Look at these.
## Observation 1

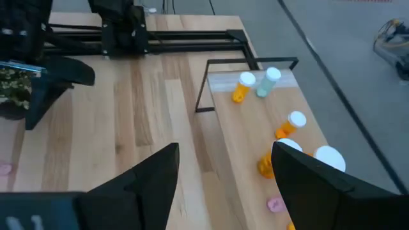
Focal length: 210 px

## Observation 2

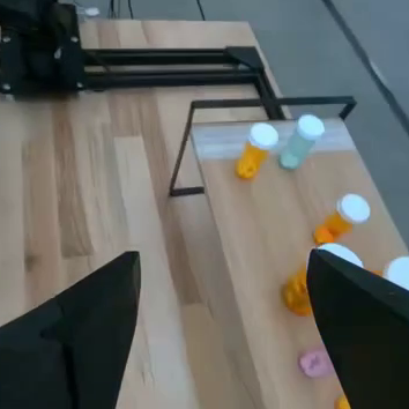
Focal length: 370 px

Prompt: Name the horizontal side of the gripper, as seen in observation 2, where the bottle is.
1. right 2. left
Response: 1. right

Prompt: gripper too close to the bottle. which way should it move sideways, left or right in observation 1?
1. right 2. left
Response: 2. left

